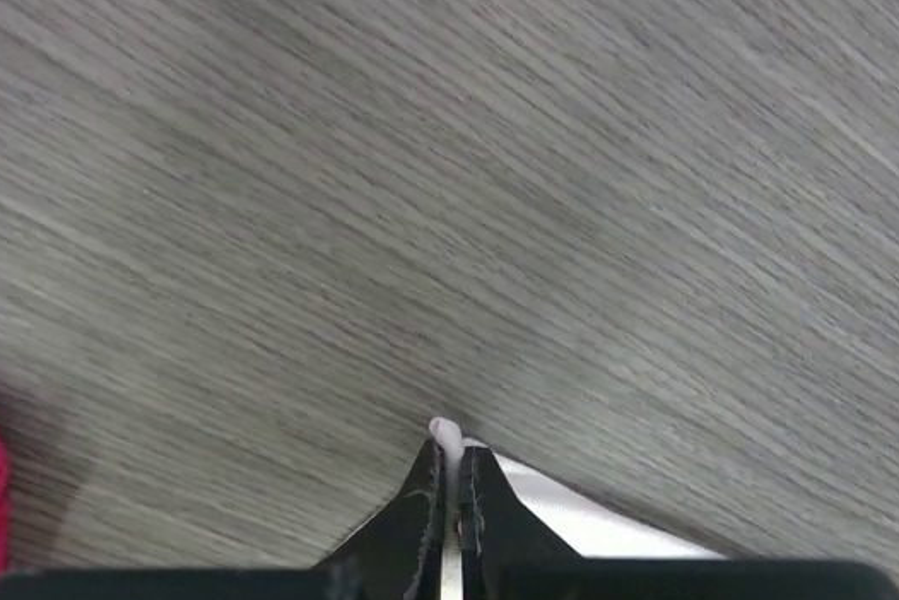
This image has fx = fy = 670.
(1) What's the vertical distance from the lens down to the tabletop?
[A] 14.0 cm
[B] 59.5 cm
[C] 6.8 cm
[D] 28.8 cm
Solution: [A] 14.0 cm
